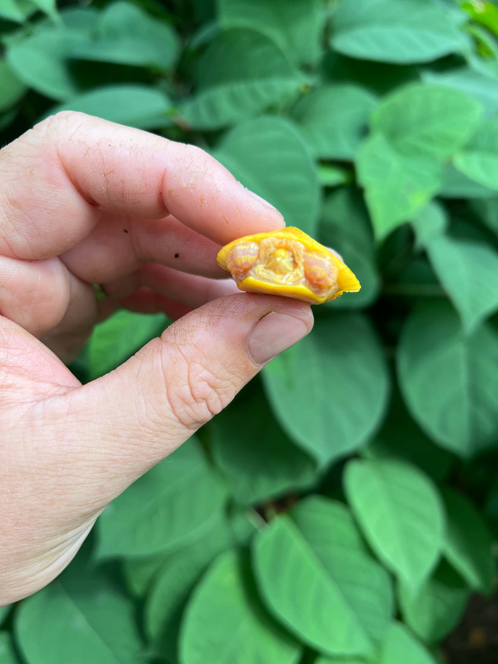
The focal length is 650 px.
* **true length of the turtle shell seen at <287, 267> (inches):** 1.4
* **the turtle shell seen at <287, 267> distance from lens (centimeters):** 16.6
